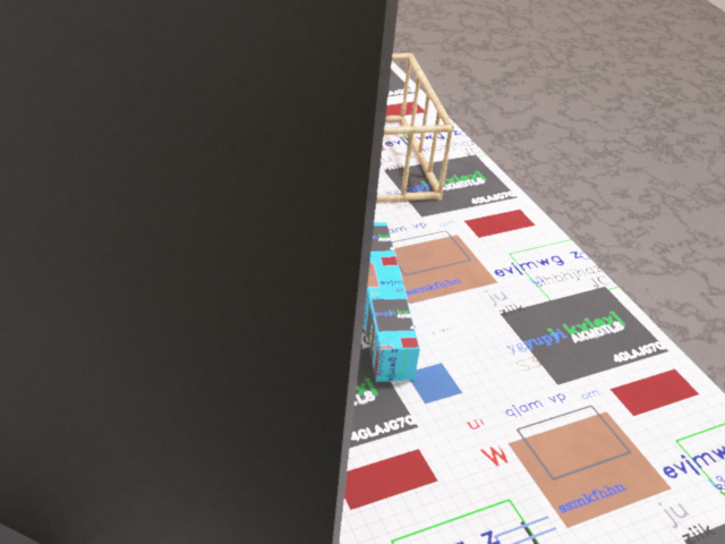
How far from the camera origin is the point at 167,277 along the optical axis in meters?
0.281

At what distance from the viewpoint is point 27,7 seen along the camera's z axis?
23.9 cm

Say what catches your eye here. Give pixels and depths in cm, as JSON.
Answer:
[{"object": "box", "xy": [389, 314], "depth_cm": 76.1}]

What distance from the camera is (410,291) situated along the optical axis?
33.54 inches

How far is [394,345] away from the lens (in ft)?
2.396

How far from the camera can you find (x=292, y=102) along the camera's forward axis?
0.718 ft

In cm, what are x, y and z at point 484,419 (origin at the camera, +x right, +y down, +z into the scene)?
(10.6, 12.9, 72.7)

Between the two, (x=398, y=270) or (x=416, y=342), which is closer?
(x=416, y=342)

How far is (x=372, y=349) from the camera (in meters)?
0.768

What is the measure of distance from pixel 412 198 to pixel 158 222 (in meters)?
0.721

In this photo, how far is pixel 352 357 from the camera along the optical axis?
10.54 inches

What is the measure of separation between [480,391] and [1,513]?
0.427 metres

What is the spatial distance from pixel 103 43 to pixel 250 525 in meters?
0.209

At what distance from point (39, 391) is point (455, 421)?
431 mm

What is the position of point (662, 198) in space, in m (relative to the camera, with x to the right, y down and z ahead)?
(0.883, -0.215, 2.457)

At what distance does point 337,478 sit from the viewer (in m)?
0.306
